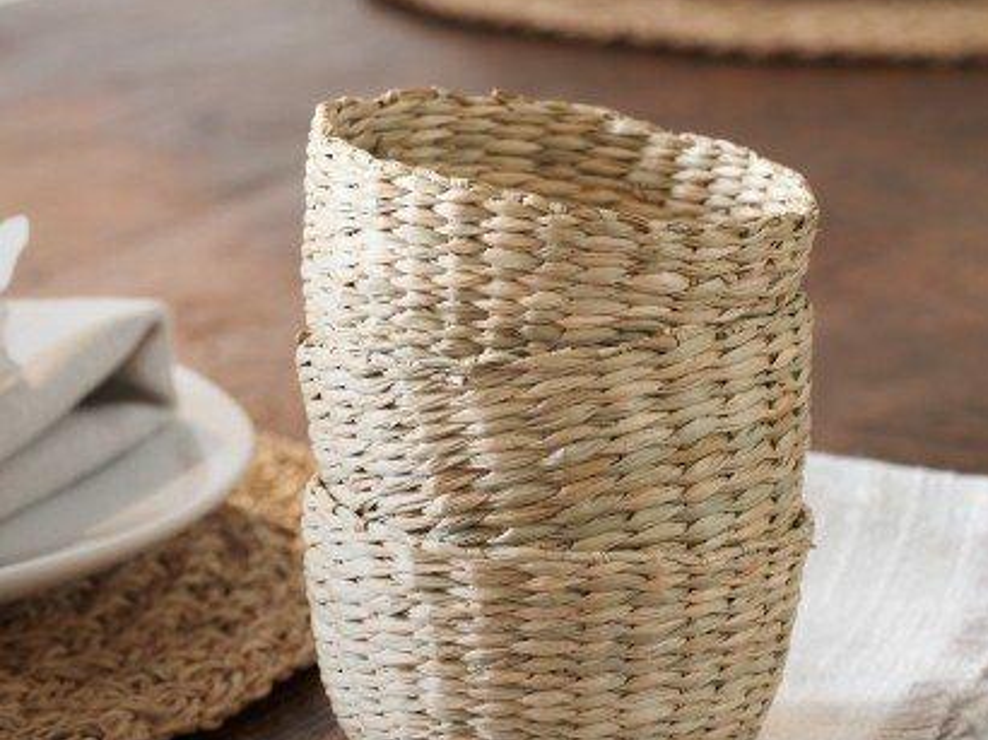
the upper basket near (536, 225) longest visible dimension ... 11.4cm
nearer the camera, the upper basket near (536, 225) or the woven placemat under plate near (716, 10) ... The upper basket
